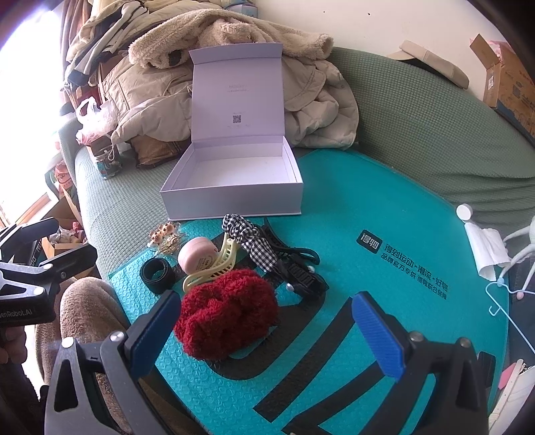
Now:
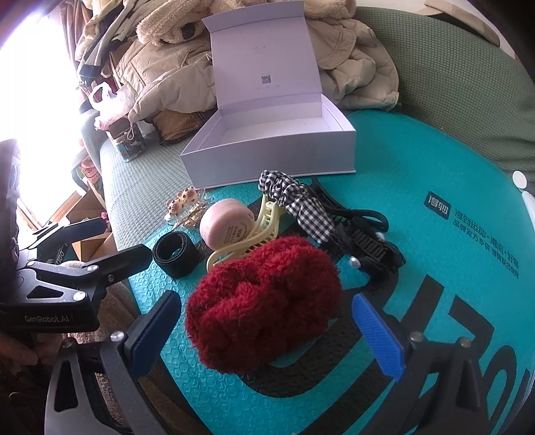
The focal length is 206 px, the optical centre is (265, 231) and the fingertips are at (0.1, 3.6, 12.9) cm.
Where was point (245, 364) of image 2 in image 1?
[214, 353]
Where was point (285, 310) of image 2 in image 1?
[239, 318]
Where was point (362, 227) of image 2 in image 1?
[297, 262]
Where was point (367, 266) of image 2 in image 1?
[298, 290]
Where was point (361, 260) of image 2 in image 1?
[294, 286]
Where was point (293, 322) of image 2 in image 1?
[245, 326]
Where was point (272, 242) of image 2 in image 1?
[230, 272]
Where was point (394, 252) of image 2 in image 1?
[319, 281]
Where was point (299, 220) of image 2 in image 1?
[251, 255]
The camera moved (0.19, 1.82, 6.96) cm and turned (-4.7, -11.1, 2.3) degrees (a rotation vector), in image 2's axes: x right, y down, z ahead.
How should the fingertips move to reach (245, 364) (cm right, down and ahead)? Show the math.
In image 1: (214, 353)
Lens distortion: too large to triangulate
Estimated depth ≈ 10.5 cm
Right of the camera ≈ -1.2 cm
Down from the camera ≈ 8.0 cm
Offset = (right, down, depth) - fingertips = (-1.2, 8.0, 10.5) - (0.1, 3.6, 12.9) = (-1.3, 4.4, -2.4) cm
Would closing now pinch that exact spot? no
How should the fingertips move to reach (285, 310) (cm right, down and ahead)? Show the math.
In image 1: (239, 318)
Lens distortion: too large to triangulate
Estimated depth ≈ 11.8 cm
Right of the camera ≈ 1.2 cm
Down from the camera ≈ 4.8 cm
Offset = (right, down, depth) - fingertips = (1.2, 4.8, 11.8) - (0.1, 3.6, 12.9) = (1.1, 1.2, -1.1) cm
Would closing now pinch that exact spot? yes
